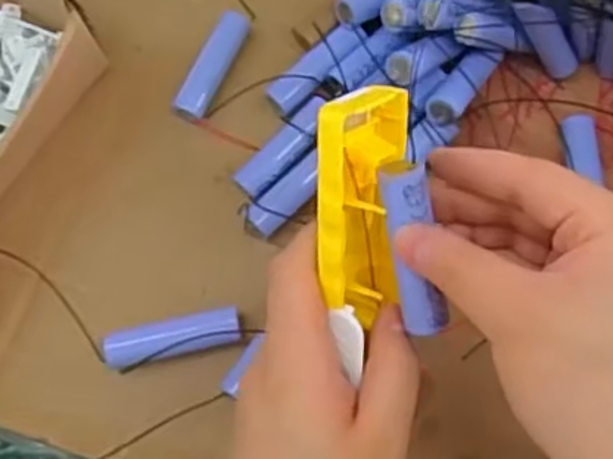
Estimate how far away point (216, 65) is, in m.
0.48
